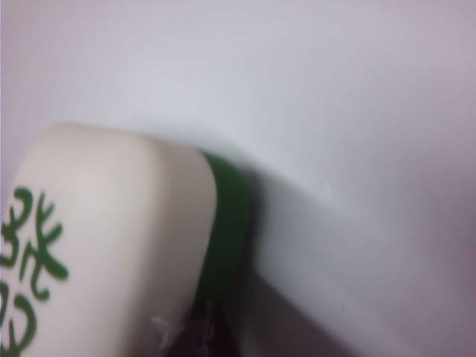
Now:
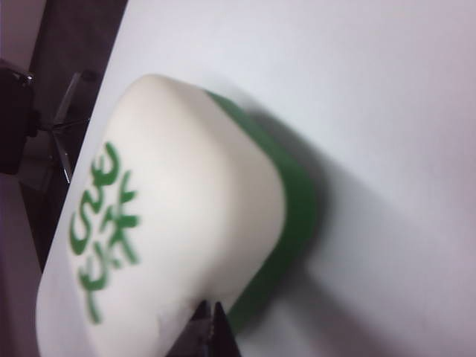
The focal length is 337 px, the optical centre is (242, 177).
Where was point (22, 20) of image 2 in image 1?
out of view
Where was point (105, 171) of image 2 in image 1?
moved
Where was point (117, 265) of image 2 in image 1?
moved
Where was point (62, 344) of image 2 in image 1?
out of view
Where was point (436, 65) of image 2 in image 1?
out of view
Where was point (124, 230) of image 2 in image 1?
moved
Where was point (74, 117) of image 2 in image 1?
out of view
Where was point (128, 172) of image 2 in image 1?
moved
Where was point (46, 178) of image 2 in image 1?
out of view
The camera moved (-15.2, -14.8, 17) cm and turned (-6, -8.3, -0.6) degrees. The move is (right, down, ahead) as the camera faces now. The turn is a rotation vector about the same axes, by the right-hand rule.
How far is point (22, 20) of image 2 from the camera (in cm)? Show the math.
Same point in image 1: out of view, so can't triangulate
Estimated depth ≈ 226.8 cm
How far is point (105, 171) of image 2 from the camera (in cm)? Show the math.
Same point in image 1: it moved, so can't triangulate
Estimated depth ≈ 12.3 cm
